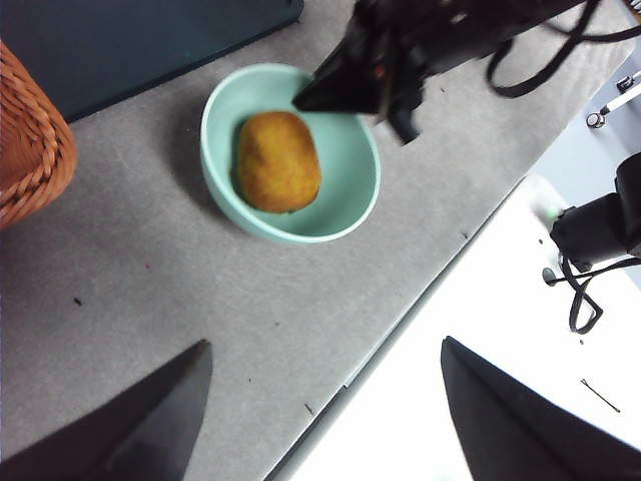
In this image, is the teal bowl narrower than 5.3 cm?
No.
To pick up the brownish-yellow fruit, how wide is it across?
5.5 cm.
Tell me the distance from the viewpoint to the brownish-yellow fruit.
29.9 cm.
